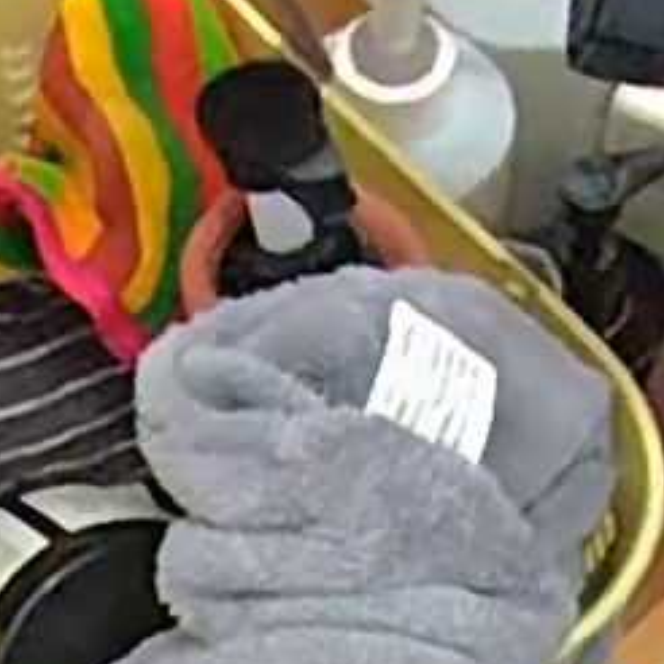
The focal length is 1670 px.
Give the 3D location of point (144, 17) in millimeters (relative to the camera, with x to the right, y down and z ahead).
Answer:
(-52, -86, 470)

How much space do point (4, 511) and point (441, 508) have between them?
0.563 ft

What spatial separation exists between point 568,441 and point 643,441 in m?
0.034

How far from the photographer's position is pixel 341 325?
365 millimetres

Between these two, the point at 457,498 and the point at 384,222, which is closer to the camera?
the point at 457,498

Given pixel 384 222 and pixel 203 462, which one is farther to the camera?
pixel 384 222

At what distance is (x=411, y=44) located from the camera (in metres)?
0.510

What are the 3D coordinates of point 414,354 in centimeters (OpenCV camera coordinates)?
(1.7, 0.5, 34.9)

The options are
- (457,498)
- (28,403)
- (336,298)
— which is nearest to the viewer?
(457,498)

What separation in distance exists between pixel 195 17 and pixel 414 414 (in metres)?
0.172

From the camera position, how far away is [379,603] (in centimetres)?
32.5

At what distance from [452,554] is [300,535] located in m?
0.030

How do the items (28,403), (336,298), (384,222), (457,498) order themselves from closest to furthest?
(457,498) < (336,298) < (384,222) < (28,403)

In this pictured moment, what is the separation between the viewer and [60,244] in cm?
40.4

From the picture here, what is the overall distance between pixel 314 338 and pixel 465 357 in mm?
33

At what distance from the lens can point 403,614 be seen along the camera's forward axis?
32.4 cm

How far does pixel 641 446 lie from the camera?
42.3cm

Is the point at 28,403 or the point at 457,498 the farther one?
the point at 28,403

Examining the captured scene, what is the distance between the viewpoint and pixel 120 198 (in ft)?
1.447

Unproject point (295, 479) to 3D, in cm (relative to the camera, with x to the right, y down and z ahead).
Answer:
(-0.7, 2.9, 33.2)

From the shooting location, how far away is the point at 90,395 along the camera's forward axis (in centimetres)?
46.1

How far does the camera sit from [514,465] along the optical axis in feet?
1.256

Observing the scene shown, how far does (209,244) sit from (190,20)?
9.6cm
